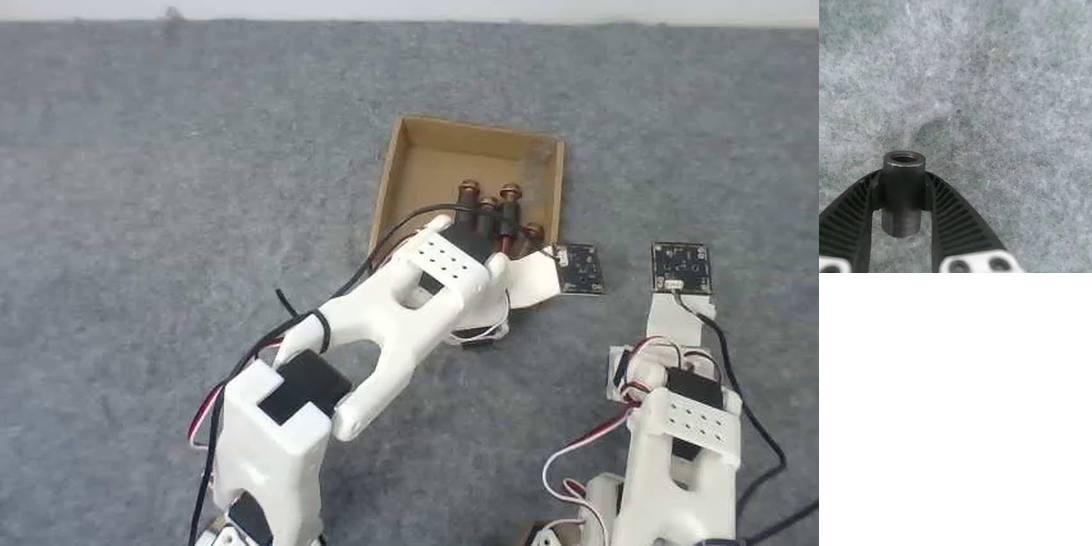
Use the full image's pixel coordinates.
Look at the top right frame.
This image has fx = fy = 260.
Operator: Ignore everything else; how wide is the dark sleeve at pixel [903, 196], in centimeters?
Robot: 2.0
Operator: The dark sleeve at pixel [903, 196], length end to end, in centimeters?
Robot: 3.8
